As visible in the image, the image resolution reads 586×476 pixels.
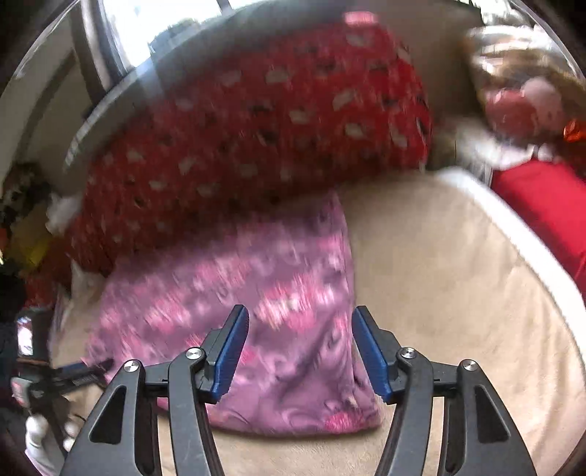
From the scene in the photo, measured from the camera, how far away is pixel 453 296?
16.1 centimetres

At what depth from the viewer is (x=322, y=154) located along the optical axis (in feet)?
1.139

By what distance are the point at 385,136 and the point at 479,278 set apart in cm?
27.4

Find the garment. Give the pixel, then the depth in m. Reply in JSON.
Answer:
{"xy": [286, 293], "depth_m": 0.209}

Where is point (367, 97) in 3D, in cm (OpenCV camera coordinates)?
(11.2, -23.9, 28.5)

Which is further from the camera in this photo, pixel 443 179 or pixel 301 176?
pixel 301 176

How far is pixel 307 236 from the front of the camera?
0.262m

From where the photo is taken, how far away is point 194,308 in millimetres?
225

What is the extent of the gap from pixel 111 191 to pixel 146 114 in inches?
7.67

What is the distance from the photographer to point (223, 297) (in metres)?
0.224

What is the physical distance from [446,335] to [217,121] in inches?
15.74

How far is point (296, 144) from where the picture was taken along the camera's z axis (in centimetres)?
33.5

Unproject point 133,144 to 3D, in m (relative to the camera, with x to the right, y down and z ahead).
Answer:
(-0.302, -0.194, 0.301)

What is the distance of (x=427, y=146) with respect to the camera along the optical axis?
0.333 m

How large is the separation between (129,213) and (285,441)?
49.8 cm

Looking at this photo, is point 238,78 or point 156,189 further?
point 156,189

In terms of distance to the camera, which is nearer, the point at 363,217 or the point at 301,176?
the point at 363,217

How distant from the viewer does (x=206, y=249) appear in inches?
11.86
